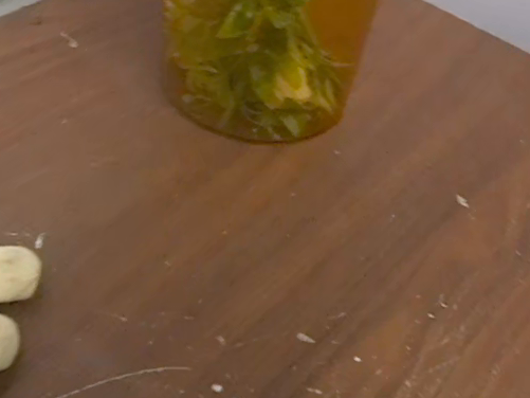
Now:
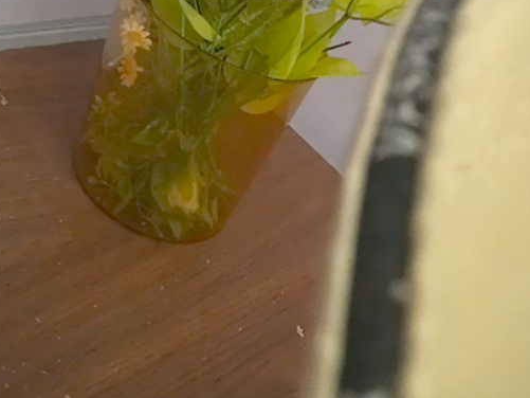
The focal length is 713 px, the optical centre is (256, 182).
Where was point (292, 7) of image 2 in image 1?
out of view
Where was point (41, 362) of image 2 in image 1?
[183, 307]
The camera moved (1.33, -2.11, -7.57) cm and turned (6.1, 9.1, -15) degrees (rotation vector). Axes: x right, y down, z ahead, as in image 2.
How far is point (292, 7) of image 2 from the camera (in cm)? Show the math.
In image 1: out of view, so can't triangulate
Depth: about 48.3 cm
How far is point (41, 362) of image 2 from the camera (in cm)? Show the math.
In image 1: (183, 307)
Lens distortion: small, but non-square pixels can throw off triangulation
Depth: about 44.7 cm
